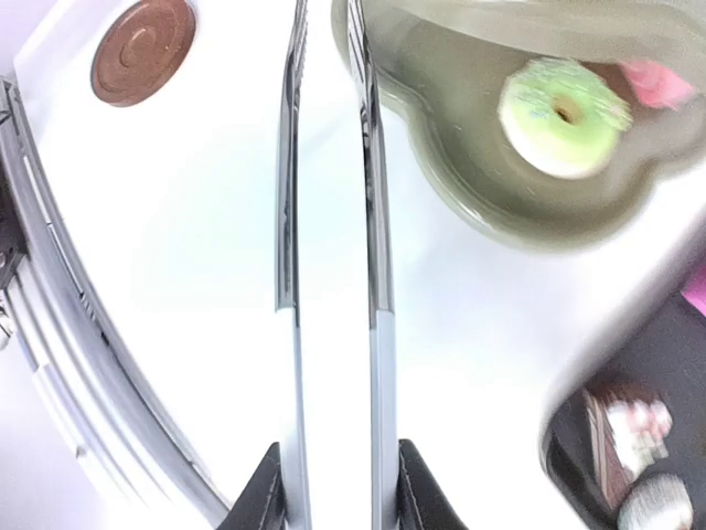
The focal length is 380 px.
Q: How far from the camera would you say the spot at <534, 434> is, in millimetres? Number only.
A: 194
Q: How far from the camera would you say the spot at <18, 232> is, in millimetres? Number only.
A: 264
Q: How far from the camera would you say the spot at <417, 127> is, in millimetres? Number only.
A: 204
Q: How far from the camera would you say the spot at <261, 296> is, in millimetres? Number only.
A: 229
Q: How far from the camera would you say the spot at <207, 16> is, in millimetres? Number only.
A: 246
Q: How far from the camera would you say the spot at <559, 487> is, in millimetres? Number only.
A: 167
